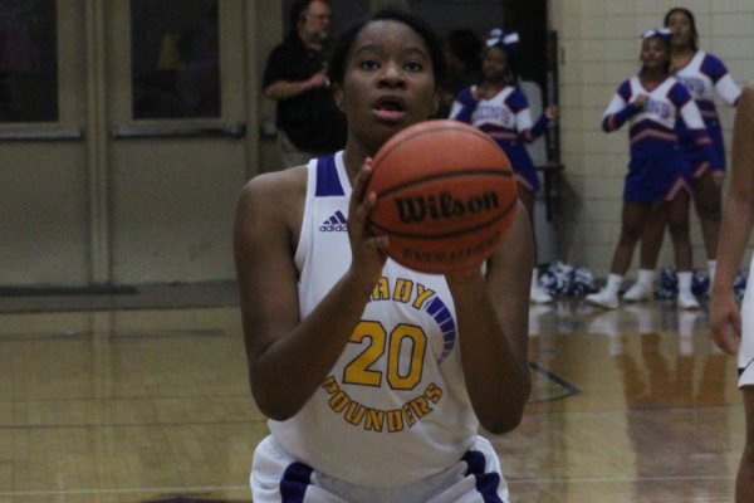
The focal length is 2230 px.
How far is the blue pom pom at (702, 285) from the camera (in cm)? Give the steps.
Opposite edges: (701, 269), (699, 297)
Physical size ≈ 20.8 cm
Size in the image = sqrt((701 - 699)^2 + (297 - 269)^2) = 28 px
Depth = focal length * physical size / size in the image = 2230 * 20.8 / 28 = 1656.6 cm
